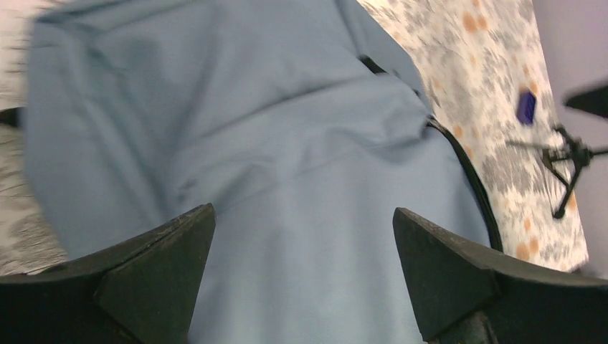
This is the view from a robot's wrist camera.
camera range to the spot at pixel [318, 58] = 23.5 cm.
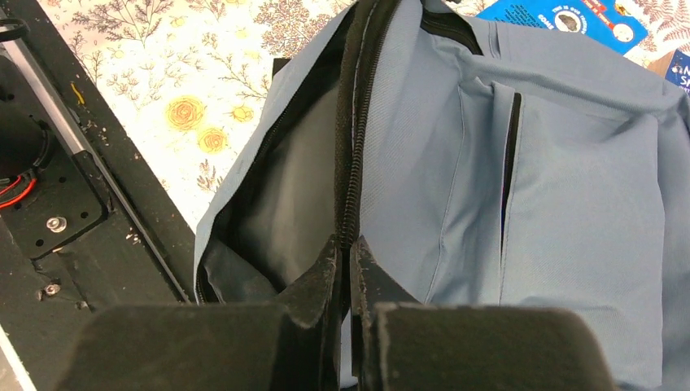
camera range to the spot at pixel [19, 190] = 30.4 cm.
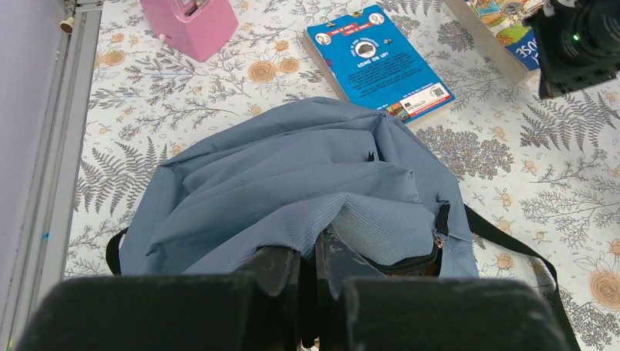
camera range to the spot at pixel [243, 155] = 30.4 cm.
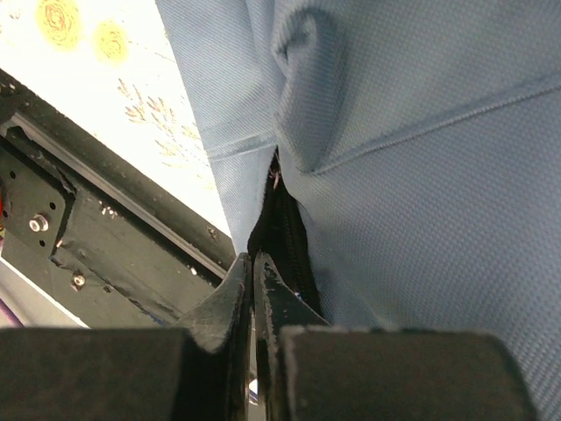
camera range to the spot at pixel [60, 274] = 30.0 cm.
